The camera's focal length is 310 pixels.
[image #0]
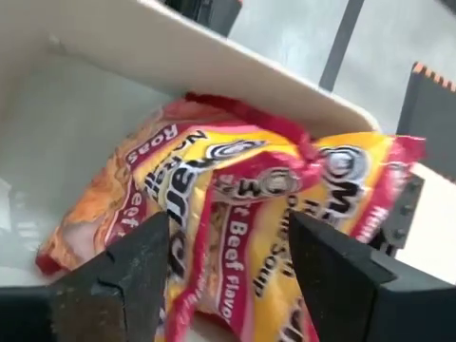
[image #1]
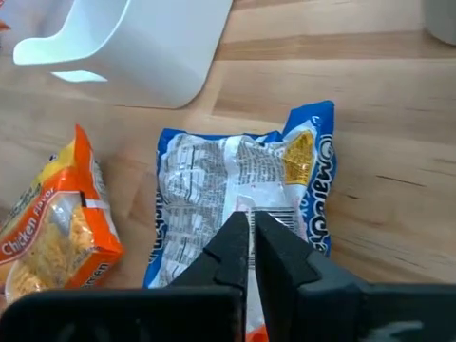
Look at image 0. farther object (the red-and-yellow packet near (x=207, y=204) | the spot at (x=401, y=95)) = the spot at (x=401, y=95)
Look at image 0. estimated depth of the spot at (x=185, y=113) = 15.2 cm
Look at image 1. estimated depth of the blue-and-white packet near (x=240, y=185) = 14.8 cm
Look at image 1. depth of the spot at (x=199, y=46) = 21.5 cm
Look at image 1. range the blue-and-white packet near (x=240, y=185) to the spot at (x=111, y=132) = 17.4 cm
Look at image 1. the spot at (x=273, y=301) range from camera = 7.5 cm
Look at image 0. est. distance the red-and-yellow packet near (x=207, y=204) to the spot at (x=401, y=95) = 147.8 cm
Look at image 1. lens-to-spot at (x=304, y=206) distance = 12.9 cm
